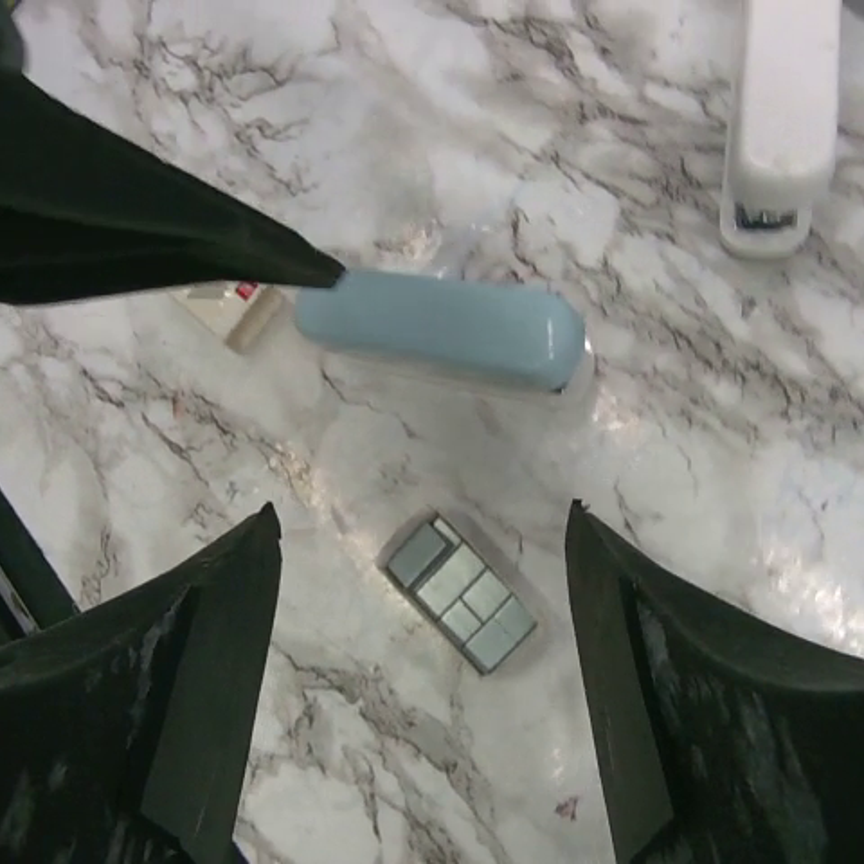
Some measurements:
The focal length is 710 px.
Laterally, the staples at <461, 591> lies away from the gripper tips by 1 cm right.
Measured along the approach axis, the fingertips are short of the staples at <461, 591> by 4 cm.
